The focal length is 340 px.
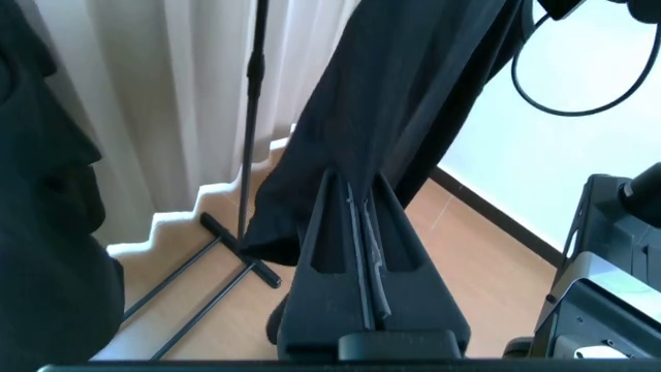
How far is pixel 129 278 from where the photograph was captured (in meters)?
1.104

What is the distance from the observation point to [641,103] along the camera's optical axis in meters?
1.049

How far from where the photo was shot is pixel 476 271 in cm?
144.5

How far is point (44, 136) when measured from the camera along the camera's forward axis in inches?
9.00

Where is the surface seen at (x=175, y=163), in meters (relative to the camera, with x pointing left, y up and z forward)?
(0.470, 0.065, 1.035)

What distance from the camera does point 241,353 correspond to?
3.439 feet

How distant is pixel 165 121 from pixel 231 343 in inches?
27.93

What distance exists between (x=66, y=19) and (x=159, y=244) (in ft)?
2.709

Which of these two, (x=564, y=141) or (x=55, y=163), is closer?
(x=55, y=163)

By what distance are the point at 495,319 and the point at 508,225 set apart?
46.5cm

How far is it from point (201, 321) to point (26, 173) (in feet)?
3.267

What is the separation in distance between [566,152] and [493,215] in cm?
44.7

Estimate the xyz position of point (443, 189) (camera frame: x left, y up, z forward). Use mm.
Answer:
(-595, -24, 1707)

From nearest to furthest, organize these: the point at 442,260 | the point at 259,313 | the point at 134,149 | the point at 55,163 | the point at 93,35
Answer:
the point at 55,163, the point at 93,35, the point at 134,149, the point at 259,313, the point at 442,260

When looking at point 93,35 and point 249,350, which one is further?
point 249,350

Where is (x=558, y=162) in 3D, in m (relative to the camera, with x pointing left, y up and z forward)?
(-0.903, 0.086, 1.294)

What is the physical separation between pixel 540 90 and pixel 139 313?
1.563 m

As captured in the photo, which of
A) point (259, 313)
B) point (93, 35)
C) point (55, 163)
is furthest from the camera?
point (259, 313)

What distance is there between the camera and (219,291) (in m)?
1.141

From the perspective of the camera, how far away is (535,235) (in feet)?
4.967

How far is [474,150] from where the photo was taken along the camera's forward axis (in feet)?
4.866

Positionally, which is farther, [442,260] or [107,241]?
[442,260]

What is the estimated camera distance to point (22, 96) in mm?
211
